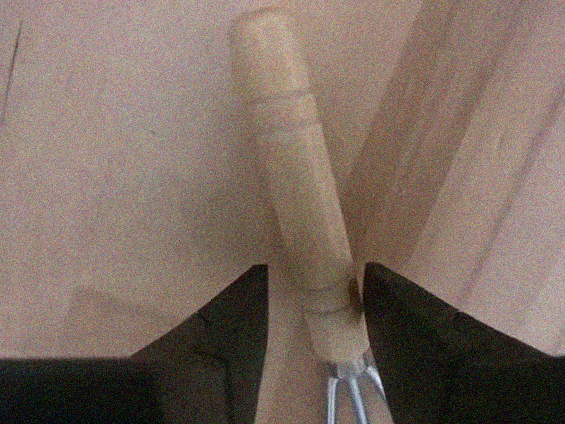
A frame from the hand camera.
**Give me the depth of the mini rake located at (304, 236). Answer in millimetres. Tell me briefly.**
99mm, roughly.

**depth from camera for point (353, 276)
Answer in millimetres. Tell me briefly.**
Roughly 105mm from the viewpoint.

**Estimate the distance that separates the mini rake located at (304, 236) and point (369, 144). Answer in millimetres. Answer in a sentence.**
I get 35mm.

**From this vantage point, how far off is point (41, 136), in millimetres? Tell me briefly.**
104mm or so.

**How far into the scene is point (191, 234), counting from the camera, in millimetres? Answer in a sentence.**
The depth is 112mm.

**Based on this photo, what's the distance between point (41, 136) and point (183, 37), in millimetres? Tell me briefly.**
~48mm

